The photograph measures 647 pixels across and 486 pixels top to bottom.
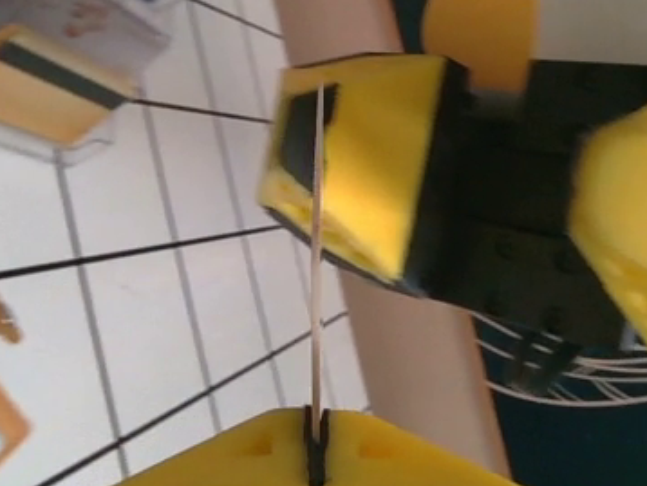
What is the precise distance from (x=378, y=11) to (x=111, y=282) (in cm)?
51.1

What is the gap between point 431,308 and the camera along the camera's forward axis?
78.6 centimetres

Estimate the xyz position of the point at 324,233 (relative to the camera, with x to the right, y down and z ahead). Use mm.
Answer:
(0, -2, 170)

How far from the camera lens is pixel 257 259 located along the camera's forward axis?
1.940 ft

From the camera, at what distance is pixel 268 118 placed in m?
0.67

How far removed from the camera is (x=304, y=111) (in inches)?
5.61

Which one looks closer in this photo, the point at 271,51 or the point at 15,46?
the point at 15,46

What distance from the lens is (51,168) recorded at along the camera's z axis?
382mm

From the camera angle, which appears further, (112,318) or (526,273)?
(112,318)

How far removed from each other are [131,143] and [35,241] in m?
0.12

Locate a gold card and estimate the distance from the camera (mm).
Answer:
(31, 89), 336 mm

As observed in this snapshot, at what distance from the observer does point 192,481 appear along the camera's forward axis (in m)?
0.07

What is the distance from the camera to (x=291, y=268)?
650 mm

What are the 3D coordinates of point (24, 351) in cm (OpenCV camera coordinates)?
(-14.3, 5.1, 34.0)

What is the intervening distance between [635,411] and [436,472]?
73.1 centimetres

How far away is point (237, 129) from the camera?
0.61 m

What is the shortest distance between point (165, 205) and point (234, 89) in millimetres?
176

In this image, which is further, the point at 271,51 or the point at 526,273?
the point at 271,51
